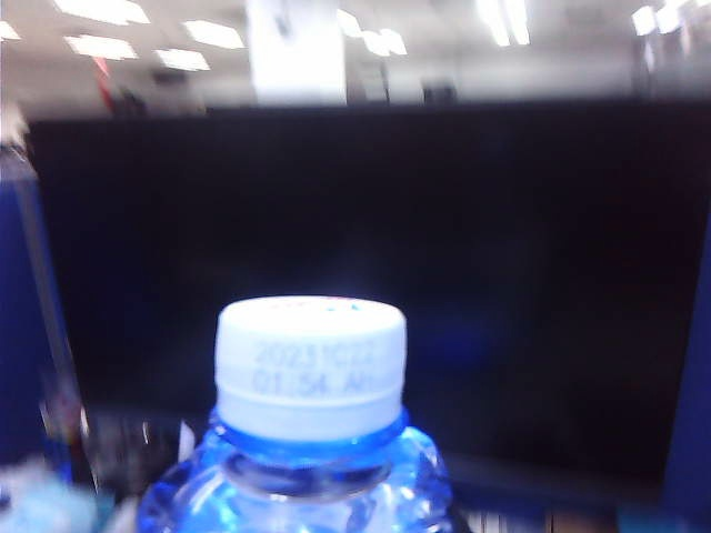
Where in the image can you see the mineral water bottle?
(310, 445)

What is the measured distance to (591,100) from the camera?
0.37 m

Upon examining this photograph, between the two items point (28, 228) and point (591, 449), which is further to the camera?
point (28, 228)

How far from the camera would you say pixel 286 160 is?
44.8cm

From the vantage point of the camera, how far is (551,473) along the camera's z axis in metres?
0.46

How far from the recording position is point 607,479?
449mm

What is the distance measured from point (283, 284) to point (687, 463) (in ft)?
1.53

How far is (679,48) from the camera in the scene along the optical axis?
2640 millimetres

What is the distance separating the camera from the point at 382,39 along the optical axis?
3.06 metres

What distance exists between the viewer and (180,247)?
1.655 feet

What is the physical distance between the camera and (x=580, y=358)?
0.42 m

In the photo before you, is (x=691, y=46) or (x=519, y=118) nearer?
(x=519, y=118)

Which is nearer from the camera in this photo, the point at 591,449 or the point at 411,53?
the point at 591,449

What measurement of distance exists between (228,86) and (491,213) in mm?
2948

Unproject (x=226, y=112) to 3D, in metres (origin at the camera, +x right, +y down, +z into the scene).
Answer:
(-0.121, -0.136, 0.453)

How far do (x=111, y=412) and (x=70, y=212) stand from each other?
23.5 cm

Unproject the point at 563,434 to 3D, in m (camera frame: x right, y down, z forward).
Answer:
(0.178, 0.150, 0.447)

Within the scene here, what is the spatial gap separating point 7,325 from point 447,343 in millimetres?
585
